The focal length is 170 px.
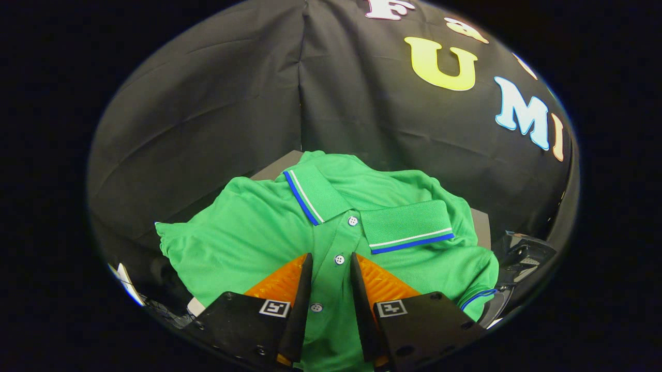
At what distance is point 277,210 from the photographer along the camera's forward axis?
0.180m

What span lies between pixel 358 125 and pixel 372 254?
70.7 centimetres

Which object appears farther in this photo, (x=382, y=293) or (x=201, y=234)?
(x=201, y=234)

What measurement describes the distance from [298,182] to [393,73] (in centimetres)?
69.0

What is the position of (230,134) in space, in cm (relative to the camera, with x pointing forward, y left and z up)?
(51.4, 39.8, 25.7)

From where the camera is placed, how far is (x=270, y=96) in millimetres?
543

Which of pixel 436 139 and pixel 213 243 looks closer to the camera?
pixel 213 243

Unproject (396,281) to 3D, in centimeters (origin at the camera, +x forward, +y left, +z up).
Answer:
(9.0, -3.9, -6.5)

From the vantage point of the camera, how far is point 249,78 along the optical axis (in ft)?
1.405

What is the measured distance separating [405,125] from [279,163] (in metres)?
0.585

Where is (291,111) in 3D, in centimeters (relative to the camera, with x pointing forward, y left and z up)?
(65.4, 20.0, 41.9)

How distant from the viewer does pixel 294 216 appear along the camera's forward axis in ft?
0.572

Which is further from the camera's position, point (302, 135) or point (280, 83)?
point (302, 135)

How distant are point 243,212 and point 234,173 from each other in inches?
21.48

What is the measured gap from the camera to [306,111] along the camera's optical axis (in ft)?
2.269

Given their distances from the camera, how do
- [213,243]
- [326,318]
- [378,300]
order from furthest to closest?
[213,243]
[326,318]
[378,300]

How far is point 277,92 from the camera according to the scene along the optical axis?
55.5 cm

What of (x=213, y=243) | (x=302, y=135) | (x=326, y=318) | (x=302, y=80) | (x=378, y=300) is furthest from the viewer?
(x=302, y=135)

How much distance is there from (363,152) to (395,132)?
0.195 meters

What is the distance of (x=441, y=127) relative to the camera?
56.0 centimetres

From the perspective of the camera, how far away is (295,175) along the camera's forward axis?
199 millimetres

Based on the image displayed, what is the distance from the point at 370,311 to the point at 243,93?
731 millimetres

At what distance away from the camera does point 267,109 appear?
1.874ft
